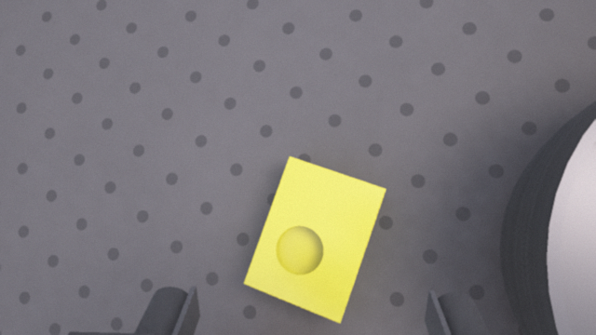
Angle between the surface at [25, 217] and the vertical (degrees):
90
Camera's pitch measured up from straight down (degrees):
12
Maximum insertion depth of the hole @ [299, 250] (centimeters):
0.9
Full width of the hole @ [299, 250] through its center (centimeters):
2.6
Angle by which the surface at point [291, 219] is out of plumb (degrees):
90
